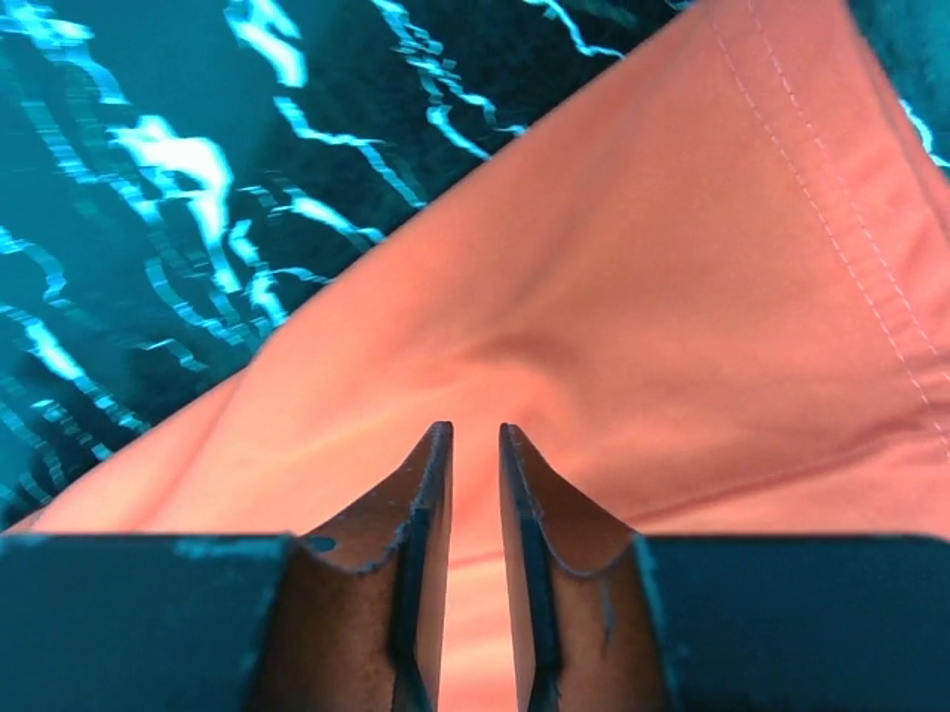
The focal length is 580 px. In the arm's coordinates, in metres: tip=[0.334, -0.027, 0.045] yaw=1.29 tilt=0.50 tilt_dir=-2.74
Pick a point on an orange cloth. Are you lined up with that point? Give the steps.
Orange cloth: at (690, 282)
Going straight down, the gripper lands at: (495, 402)
Error right in the image ≈ 0.047 m
Error up in the image ≈ 0.041 m
Image right, in the arm's axes = (cos(yaw), sin(yaw)) = (cos(1.29), sin(1.29)) = (0.277, 0.961)
Image up, in the arm's axes = (-sin(yaw), cos(yaw)) = (-0.961, 0.277)
Move = error right × image right + error up × image up = 0.047 × (0.277, 0.961) + 0.041 × (-0.961, 0.277) = (-0.026, 0.057) m
Target = tip + move = (0.334, -0.027) + (-0.026, 0.057) = (0.308, 0.030) m
Length of the move = √((-0.026)² + 0.057²) = 0.063 m
Lined up (within 0.02 m)? 0.063 ≥ 0.02, so no
